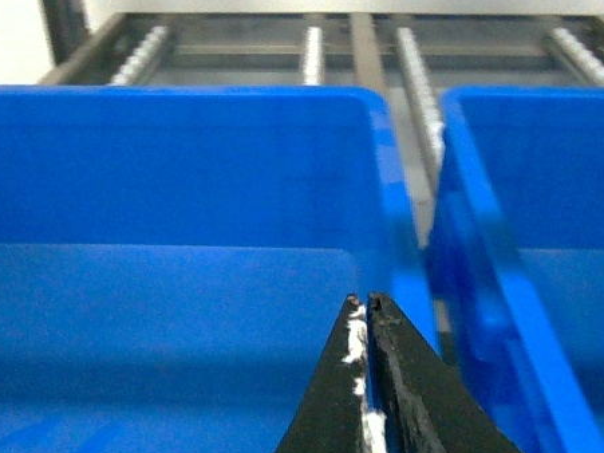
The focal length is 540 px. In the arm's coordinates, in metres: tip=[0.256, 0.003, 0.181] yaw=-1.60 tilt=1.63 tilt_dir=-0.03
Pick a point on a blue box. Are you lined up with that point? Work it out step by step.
Blue box: pixel (118, 270)
Going straight down, the gripper lands at: (363, 318)
Gap right in the image ≈ -0.177 m
Gap up in the image ≈ 0.308 m
Image right, in the arm's axes = (cos(yaw), sin(yaw)) = (cos(-1.60), sin(-1.60)) = (-0.029, -1.000)
Image up, in the arm's axes = (-sin(yaw), cos(yaw)) = (1.000, -0.029)
Move = gap right × image right + gap up × image up = -0.177 × (-0.029, -1.000) + 0.308 × (1.000, -0.029) = (0.313, 0.168) m
Target = tip + move = (0.256, 0.003) + (0.313, 0.168) = (0.569, 0.171) m
Length of the move = √(0.313² + 0.168²) = 0.355 m
Lined up (within 0.02 m)? 0.355 ≥ 0.02, so no
